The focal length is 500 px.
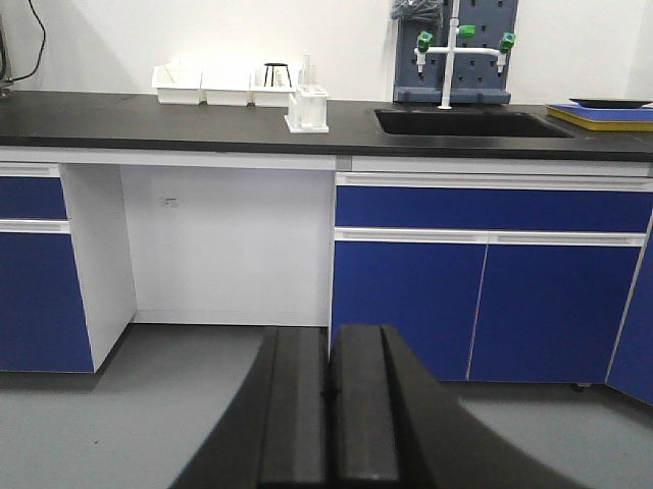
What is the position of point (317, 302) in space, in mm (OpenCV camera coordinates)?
(-27, 253, 1728)

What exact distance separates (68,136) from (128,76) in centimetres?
75.7

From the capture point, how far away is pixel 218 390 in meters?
1.448

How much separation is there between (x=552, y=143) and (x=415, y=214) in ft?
1.236

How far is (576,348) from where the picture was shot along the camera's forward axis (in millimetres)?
1383

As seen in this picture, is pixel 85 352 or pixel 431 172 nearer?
pixel 431 172

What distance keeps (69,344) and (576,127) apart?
154.4cm

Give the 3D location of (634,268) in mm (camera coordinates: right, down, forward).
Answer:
(784, 102, 1300)

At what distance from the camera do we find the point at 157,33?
180.7 cm

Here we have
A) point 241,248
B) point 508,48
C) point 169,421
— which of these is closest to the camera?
point 169,421

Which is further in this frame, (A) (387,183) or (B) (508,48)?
(B) (508,48)

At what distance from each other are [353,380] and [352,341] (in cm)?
1.2

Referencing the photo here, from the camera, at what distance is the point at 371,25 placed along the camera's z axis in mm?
1784

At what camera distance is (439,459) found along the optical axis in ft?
0.221

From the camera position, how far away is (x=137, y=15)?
178.7 cm

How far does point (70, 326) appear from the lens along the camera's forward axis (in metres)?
1.375

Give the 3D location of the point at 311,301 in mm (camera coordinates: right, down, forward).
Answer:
(-48, 250, 1729)

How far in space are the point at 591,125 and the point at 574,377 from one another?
0.701m

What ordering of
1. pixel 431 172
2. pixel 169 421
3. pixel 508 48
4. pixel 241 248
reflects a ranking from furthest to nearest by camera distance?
pixel 241 248 > pixel 508 48 > pixel 169 421 > pixel 431 172

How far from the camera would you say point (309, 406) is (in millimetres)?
85

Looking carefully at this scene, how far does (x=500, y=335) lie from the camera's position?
53.98 inches

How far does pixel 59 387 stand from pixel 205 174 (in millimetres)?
743
